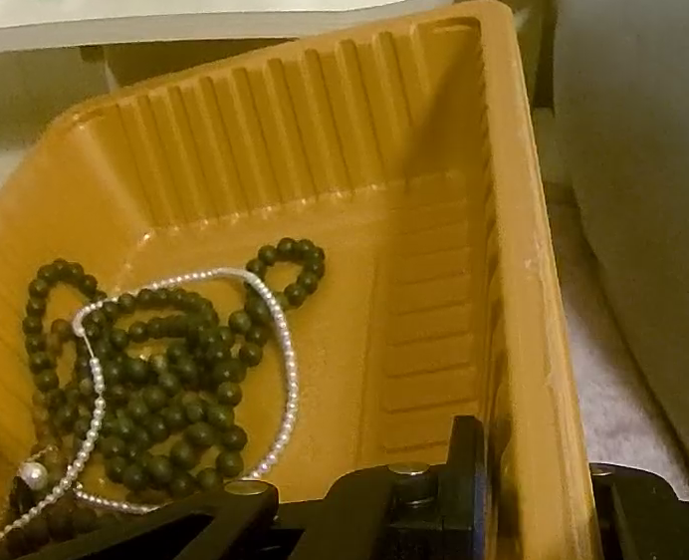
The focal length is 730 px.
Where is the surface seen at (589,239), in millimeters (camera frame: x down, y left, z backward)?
(-17, -101, -303)

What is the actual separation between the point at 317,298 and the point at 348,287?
0.040 ft

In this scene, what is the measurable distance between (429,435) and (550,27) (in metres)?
0.269

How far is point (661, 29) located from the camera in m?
0.251

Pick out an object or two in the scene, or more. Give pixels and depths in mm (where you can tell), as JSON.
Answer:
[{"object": "orange plastic tray", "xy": [320, 127], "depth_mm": 307}, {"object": "thin pearl chain", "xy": [285, 336]}, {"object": "white shelf", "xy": [101, 17], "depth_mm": 316}, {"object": "dark bead necklace", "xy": [170, 366]}]

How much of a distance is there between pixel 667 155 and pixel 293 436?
6.10 inches

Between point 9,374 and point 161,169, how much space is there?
0.119m

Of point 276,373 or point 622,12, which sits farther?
point 622,12

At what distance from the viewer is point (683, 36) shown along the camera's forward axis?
23.9 centimetres

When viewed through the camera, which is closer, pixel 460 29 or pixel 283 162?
pixel 460 29

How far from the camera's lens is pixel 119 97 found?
0.320 meters

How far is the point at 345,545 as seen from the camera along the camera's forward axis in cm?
7.5

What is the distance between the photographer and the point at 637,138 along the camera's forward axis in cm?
26.0

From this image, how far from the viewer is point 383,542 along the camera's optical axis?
8.2 centimetres

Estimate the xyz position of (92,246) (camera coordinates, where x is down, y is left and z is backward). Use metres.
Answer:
(-0.013, 0.109, -0.312)

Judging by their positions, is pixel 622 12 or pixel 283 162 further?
pixel 283 162

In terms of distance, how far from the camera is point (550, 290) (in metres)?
0.128

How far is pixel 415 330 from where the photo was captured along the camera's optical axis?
24.1cm
